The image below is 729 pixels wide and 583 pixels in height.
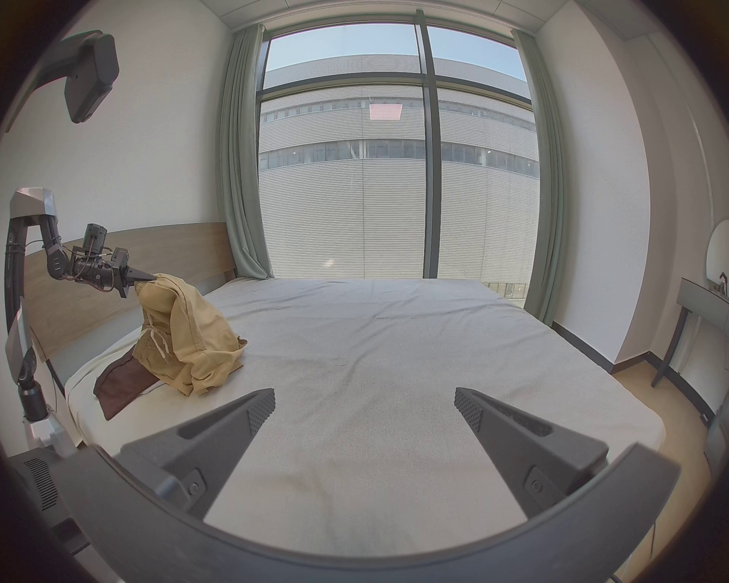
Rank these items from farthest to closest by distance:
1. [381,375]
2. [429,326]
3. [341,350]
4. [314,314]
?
[314,314] → [429,326] → [341,350] → [381,375]

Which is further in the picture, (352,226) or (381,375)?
(352,226)

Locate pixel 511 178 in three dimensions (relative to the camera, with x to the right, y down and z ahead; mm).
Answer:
(1176, -899, 1196)

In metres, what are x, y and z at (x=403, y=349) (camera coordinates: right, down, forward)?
(0.124, 0.179, 0.592)

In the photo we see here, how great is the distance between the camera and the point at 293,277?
5.230 feet

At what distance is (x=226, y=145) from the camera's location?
1105mm

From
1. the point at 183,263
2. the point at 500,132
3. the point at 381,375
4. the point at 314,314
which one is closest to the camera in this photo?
the point at 381,375

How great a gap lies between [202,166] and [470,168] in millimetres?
2014

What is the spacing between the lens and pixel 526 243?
4.342 feet

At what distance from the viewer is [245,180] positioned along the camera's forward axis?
3.989 feet

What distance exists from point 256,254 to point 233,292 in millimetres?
426

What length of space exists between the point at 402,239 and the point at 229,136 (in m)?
1.626

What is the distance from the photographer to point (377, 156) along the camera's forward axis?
132.6 cm

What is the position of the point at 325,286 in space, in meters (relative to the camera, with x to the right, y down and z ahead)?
(-0.243, -0.034, 1.265)

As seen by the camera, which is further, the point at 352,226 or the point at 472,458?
the point at 352,226

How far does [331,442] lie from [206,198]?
1724 millimetres

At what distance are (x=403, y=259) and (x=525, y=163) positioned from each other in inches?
52.89

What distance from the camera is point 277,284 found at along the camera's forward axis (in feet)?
4.327

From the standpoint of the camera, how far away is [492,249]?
1.377 metres

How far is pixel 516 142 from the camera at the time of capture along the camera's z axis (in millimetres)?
1102

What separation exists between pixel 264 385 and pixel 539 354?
2.749 ft

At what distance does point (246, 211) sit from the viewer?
129.6cm

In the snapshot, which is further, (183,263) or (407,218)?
(407,218)
